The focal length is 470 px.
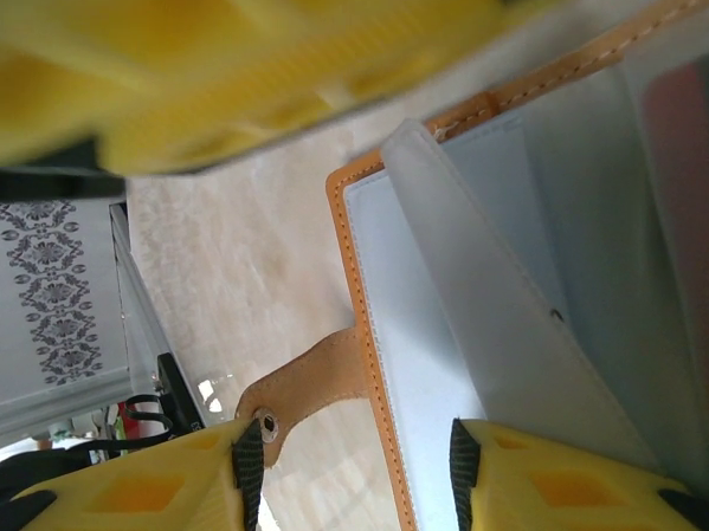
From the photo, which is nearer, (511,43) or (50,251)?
(511,43)

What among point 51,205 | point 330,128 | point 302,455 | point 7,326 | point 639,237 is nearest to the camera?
point 639,237

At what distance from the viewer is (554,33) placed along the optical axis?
0.238ft

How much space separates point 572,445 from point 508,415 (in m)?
0.012

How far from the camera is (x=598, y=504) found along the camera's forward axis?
0.063 meters

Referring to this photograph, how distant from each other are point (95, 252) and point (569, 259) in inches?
22.79

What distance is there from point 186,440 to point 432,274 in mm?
53

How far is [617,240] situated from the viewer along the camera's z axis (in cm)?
7.0

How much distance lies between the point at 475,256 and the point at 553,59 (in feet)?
0.111

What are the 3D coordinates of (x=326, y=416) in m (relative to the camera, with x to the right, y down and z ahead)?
(-0.010, 0.055, 0.168)

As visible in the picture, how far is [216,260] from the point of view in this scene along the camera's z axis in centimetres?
23.7

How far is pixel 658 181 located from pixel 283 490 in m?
0.212

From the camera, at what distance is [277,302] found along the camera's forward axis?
18.3cm

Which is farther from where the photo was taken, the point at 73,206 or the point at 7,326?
the point at 7,326

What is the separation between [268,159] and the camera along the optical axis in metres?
0.165

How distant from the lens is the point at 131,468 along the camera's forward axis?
70 mm

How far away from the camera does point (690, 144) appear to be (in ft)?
0.199

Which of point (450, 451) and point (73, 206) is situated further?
point (73, 206)

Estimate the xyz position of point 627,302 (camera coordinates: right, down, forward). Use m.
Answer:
(0.042, 0.006, 0.071)

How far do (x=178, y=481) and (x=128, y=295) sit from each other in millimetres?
521

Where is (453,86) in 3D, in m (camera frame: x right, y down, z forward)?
(0.019, -0.035, 0.091)

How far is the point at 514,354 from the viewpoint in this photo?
0.080 m

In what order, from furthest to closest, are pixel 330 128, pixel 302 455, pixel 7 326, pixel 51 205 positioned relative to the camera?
pixel 7 326 → pixel 51 205 → pixel 302 455 → pixel 330 128
